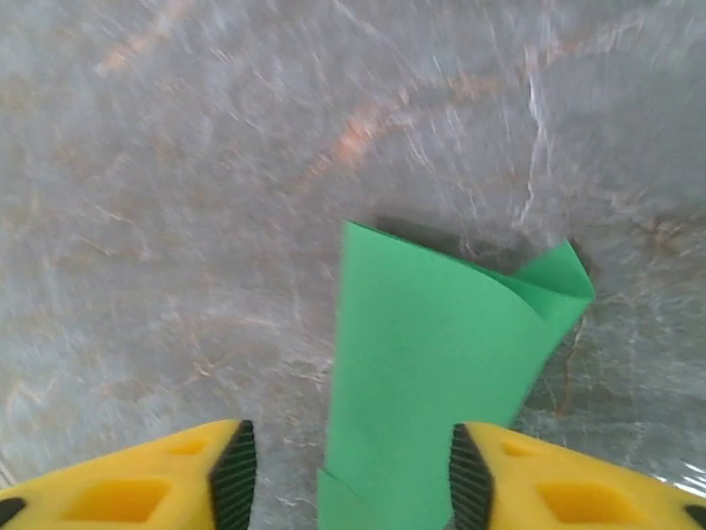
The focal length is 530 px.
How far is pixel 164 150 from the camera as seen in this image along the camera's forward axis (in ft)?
0.818

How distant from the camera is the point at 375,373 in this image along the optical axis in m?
0.173

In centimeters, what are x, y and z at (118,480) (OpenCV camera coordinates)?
(-3.1, 2.9, 7.1)

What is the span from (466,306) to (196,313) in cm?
15.7

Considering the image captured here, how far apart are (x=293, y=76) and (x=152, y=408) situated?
21.6 centimetres

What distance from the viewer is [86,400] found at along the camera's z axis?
37.8cm

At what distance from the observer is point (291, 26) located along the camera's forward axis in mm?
181

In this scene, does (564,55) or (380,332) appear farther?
(380,332)

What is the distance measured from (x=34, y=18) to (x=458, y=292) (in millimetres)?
330

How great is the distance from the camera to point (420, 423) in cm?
16.2

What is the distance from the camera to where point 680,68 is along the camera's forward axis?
0.362 feet

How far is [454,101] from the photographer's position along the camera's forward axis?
147mm

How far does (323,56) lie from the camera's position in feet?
0.571

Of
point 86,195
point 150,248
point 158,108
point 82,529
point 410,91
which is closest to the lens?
point 82,529

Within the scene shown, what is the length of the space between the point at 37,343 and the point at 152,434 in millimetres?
183

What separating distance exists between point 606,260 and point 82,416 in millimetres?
385

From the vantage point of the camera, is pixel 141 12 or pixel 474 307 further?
pixel 141 12

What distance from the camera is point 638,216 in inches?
4.79

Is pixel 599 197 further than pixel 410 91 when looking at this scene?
No

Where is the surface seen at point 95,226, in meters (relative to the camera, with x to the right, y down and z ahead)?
(-0.154, -0.023, 0.316)

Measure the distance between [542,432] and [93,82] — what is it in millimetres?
280

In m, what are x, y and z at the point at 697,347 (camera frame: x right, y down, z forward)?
(0.077, 0.018, 0.119)

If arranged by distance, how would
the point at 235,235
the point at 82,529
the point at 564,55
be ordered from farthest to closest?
1. the point at 235,235
2. the point at 564,55
3. the point at 82,529
